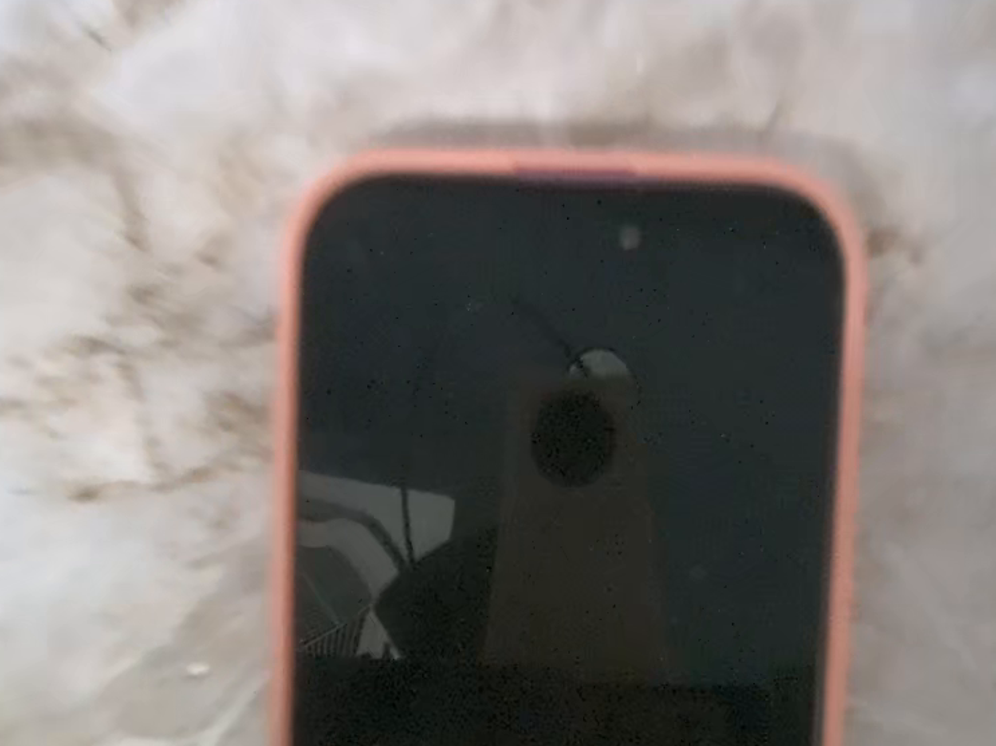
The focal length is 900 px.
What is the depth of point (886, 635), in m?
0.126
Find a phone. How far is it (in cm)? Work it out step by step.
Location: (575, 336)
Edges: (275, 724), (837, 745)
Apparent size = sqrt((837 - 275)**2 + (745 - 724)**2) = 562 px
Physical size ~ 7.3 cm
Distance from the camera = focal length * physical size / apparent size = 900 * 7.3 / 562 = 11.7 cm
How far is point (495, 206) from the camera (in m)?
0.113
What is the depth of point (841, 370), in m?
0.112
